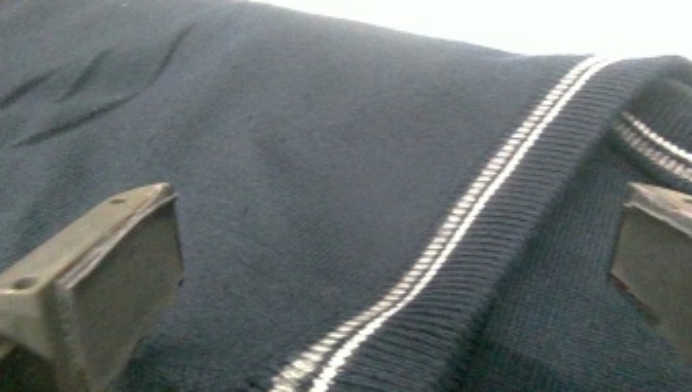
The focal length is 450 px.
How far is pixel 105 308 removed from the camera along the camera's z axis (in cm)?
7.2

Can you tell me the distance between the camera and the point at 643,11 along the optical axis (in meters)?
0.238

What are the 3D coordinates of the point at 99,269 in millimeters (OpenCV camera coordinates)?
(-38, 11, 70)

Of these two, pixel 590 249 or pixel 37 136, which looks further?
pixel 37 136

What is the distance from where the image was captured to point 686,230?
7.3 centimetres

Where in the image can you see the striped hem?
(477, 216)

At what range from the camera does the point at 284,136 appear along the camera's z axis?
178 mm

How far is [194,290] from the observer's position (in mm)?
127

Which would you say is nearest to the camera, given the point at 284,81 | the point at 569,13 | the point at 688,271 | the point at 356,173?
the point at 688,271

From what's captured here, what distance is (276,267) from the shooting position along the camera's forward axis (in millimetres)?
143

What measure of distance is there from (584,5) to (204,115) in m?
0.221

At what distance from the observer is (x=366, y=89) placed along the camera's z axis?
0.183 m

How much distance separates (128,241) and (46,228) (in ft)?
0.389

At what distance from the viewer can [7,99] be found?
22.7 cm

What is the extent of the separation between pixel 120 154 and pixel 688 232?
191 millimetres

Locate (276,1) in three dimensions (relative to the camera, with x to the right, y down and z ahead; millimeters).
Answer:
(-46, -129, 293)

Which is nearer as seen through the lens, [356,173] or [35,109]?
[356,173]
